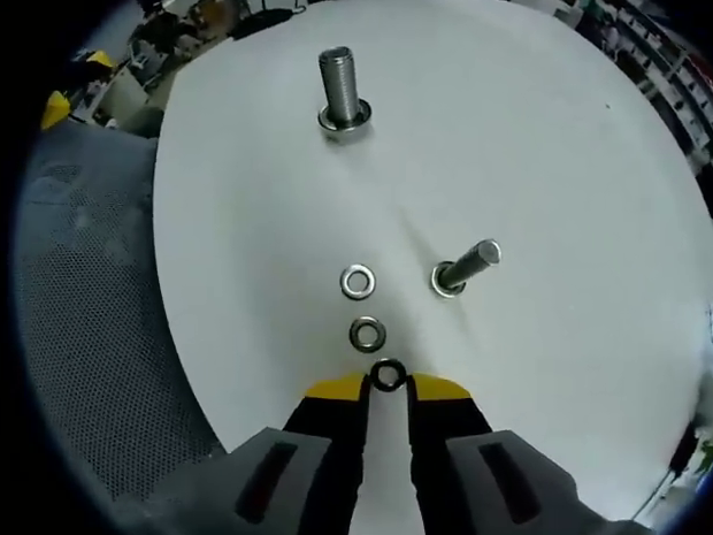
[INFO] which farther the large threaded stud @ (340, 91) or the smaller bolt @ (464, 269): the large threaded stud
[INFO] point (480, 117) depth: 151 millimetres
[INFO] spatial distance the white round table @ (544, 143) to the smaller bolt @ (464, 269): 168 millimetres
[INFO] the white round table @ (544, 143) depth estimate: 142 millimetres
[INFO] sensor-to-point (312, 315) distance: 133 millimetres
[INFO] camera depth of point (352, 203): 145 millimetres
